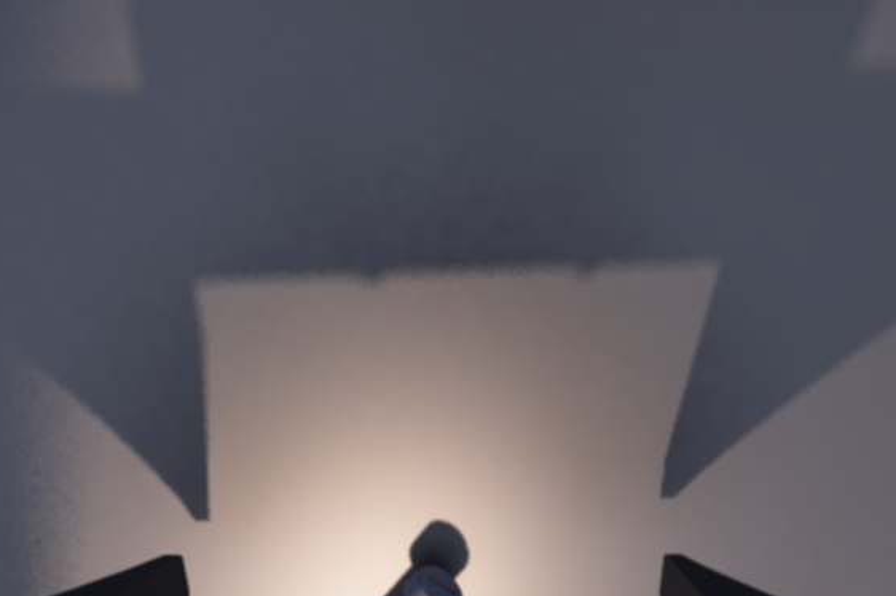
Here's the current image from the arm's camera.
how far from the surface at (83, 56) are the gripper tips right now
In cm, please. The straight-line distance between the gripper tips and the surface at (83, 56) is 10.0 cm.
